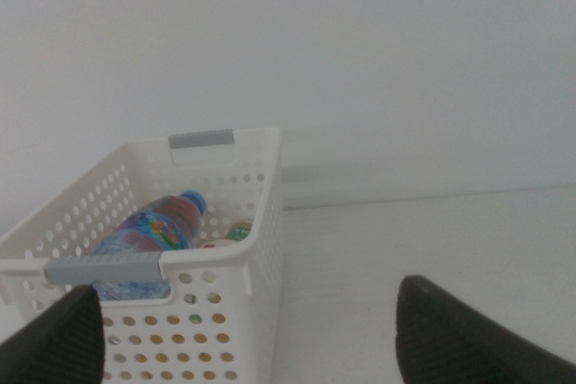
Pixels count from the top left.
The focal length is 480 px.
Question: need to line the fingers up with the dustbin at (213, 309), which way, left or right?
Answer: left

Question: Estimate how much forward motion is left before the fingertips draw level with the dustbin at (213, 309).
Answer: ~5.7 inches

